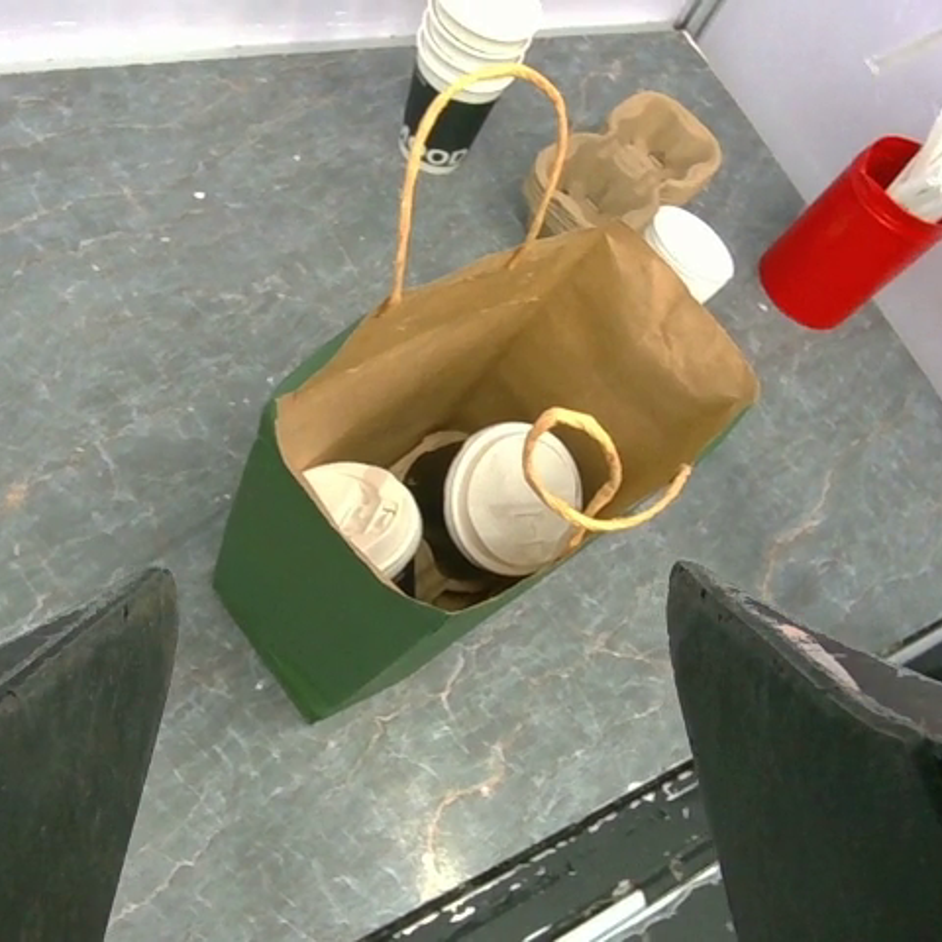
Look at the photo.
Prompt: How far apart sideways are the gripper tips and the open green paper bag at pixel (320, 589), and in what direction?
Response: Left by 4.5 cm.

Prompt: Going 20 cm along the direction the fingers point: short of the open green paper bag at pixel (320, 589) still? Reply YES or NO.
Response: NO.

